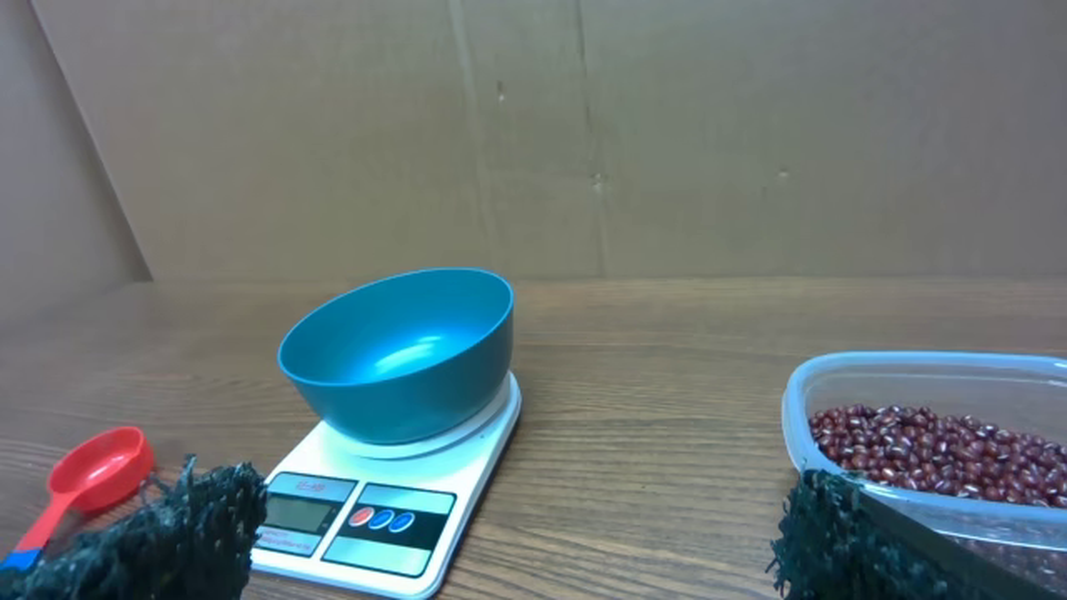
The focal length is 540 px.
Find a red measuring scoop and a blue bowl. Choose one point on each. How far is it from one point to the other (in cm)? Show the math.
Red measuring scoop: pixel (105, 467), depth ≈ 43.0 cm
Blue bowl: pixel (394, 359), depth ≈ 45.6 cm
Offset in the image plane ≈ 24.2 cm
Depth offset = 45.6 - 43.0 = 2.6 cm
Straight-line distance = sqrt(offset in the image plane^2 + depth offset^2) = sqrt(24.2^2 + 2.6^2) = 24.3 cm
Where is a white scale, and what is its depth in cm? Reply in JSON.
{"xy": [372, 502], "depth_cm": 33.9}
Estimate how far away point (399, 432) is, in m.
0.345
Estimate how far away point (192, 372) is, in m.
0.596
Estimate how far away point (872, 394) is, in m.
0.309
